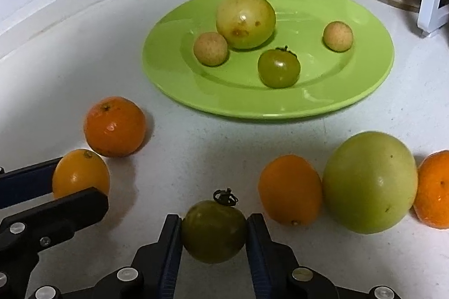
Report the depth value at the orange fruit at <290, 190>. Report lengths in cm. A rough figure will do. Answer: 12
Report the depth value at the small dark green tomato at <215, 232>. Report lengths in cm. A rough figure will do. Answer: 11
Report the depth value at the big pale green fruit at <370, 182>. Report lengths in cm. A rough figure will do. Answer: 10
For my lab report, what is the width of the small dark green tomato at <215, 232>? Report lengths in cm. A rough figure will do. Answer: 3
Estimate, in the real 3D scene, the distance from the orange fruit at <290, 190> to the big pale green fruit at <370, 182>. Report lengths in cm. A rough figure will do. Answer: 4
